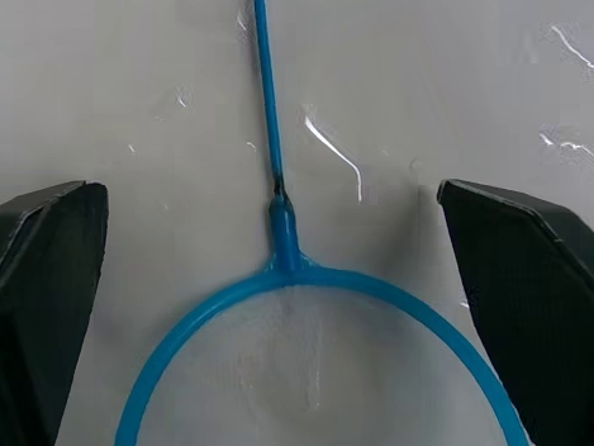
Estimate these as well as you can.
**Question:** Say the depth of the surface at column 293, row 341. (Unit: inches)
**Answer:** ~4.0 in

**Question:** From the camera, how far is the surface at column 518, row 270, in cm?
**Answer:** ~7.8 cm

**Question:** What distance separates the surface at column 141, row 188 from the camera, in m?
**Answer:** ~0.100 m

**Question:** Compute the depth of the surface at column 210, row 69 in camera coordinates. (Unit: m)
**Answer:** ~0.102 m

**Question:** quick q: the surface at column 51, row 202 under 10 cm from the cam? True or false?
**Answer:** true

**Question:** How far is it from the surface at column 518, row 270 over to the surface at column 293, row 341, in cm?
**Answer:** ~4.6 cm

